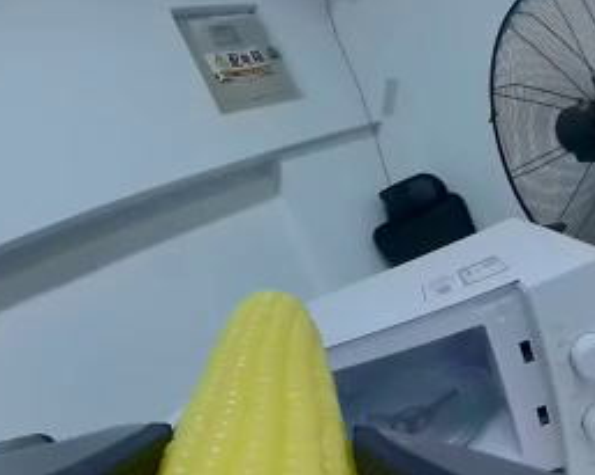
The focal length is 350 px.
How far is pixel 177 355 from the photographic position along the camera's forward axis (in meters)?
1.132

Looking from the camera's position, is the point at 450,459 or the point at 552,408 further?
the point at 552,408

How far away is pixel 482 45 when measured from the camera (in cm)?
129.7

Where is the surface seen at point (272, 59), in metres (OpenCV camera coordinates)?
(-0.108, -0.831, 1.541)

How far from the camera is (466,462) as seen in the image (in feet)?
0.199

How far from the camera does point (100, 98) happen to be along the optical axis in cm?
107.1

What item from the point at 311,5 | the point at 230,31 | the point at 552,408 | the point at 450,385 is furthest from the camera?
the point at 311,5

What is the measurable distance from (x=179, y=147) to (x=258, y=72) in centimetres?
56.5

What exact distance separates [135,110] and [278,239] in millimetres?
752

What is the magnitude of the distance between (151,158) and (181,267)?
0.401 meters

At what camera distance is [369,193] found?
5.396ft

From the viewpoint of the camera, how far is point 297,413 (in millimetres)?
85

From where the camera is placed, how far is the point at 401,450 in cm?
6.9

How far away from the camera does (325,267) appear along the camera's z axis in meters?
1.462

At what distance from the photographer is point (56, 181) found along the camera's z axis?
3.077ft

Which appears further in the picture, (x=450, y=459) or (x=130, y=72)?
(x=130, y=72)

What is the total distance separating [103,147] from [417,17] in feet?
4.761

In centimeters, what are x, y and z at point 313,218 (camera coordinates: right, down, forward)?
(6.9, -7.9, 147.1)

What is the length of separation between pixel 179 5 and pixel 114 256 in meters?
1.106

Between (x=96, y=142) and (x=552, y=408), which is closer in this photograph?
(x=552, y=408)

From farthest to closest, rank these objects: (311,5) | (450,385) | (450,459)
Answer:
(311,5), (450,385), (450,459)

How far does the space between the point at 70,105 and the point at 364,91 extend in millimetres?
1367

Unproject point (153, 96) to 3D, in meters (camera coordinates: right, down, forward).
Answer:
(-0.515, -0.524, 1.175)
